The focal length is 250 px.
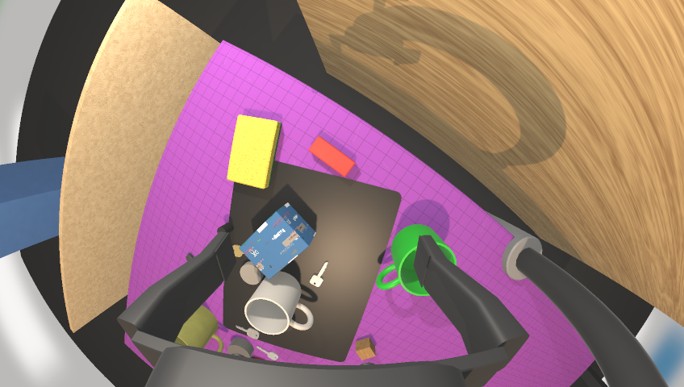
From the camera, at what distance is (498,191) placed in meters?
1.02

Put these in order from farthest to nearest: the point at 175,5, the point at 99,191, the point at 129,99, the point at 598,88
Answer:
the point at 175,5
the point at 99,191
the point at 129,99
the point at 598,88

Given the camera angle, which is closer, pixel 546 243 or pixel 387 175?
pixel 387 175

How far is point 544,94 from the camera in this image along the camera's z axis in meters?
0.27

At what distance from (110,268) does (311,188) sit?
0.77 m

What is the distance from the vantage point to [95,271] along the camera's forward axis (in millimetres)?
471

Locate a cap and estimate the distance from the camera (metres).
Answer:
(226,228), 0.386 metres

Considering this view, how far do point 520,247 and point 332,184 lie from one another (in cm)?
35.5

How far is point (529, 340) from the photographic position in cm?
42.4

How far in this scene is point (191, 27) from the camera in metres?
0.41

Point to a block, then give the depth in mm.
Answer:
(331, 156), 361 mm

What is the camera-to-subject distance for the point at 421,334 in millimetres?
428

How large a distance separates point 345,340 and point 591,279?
208.7 cm

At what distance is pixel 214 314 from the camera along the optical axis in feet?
1.48

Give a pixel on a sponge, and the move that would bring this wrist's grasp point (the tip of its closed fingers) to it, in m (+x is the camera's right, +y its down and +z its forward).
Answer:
[253, 151], offset (-0.123, -0.096, 0.227)

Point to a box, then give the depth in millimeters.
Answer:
(278,241), 344 millimeters

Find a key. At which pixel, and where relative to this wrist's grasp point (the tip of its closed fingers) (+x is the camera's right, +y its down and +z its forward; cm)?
(318, 276), offset (-3.0, 11.1, 27.9)

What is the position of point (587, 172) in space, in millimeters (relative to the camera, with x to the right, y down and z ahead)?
(465, -41, 313)

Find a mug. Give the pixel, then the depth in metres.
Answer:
(400, 251), 0.337 metres

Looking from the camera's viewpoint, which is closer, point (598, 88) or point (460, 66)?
point (598, 88)

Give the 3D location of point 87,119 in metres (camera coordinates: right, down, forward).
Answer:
(-0.485, -0.141, 0.287)

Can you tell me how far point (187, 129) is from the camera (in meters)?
0.39

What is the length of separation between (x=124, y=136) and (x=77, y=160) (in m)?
0.13
